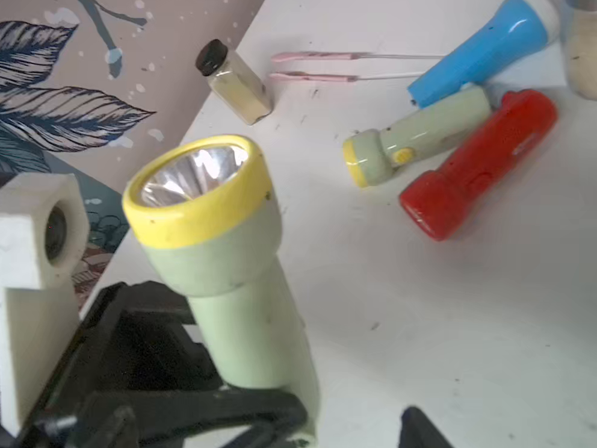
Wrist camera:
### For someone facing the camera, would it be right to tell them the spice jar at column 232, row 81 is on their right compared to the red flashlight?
yes

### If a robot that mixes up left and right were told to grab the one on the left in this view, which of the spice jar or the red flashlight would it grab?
the red flashlight

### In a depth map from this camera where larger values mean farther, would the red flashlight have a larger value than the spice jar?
no

